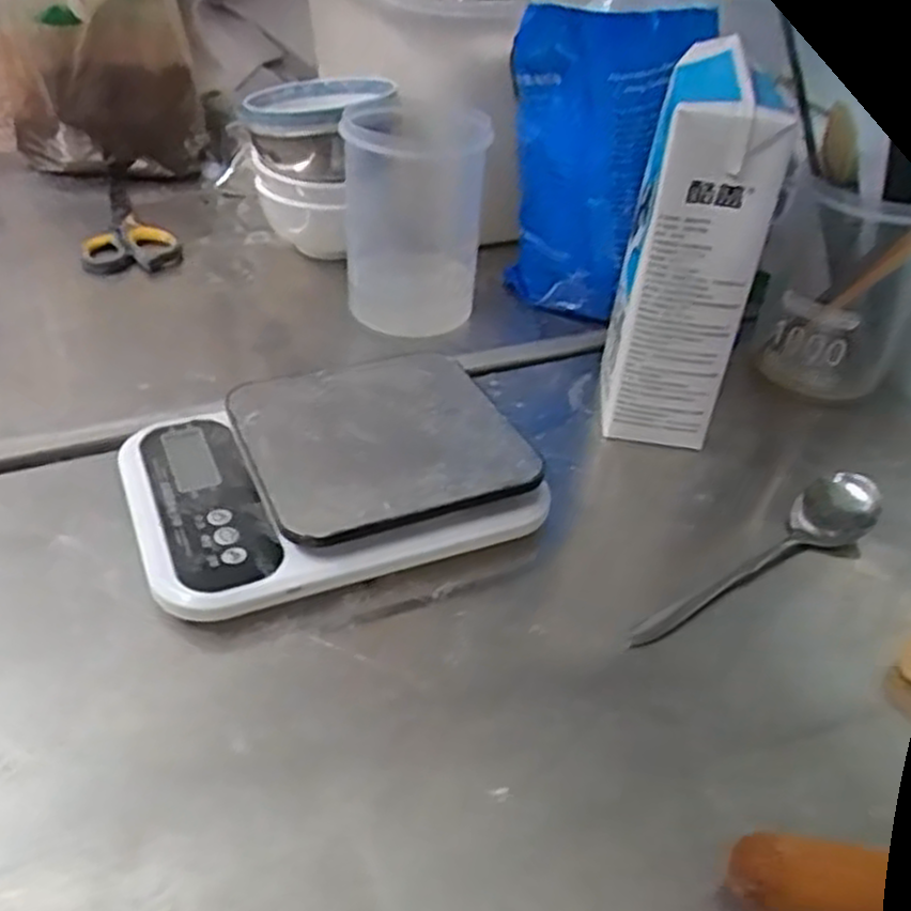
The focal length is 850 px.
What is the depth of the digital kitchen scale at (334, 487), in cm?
44.9
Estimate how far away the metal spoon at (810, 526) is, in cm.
42.8
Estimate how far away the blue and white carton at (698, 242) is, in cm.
48.8
